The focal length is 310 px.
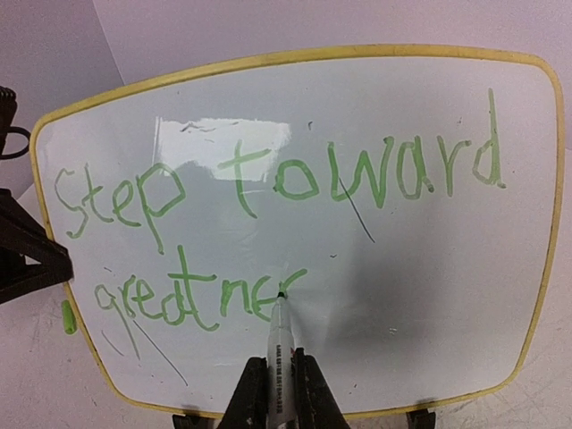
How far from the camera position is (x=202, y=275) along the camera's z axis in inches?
5.87

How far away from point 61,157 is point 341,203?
0.494ft

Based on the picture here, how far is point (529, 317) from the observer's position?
0.136m

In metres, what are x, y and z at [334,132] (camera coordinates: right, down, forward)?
(0.023, -0.034, 0.124)

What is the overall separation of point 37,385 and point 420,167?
39.0cm

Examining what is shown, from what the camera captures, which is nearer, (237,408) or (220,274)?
(237,408)

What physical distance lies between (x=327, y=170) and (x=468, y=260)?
3.32 inches

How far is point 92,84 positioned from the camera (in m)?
0.649

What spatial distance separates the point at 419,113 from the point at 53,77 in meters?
0.775

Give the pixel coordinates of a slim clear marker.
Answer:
[280,348]

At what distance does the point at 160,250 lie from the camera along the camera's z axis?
0.486 feet

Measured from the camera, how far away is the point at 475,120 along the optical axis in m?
0.114

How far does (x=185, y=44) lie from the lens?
55.6 cm

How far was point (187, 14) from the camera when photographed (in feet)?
1.648

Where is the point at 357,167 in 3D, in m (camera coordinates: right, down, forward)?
(0.033, -0.020, 0.127)

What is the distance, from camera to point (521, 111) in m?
0.109

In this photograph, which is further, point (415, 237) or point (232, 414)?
point (415, 237)
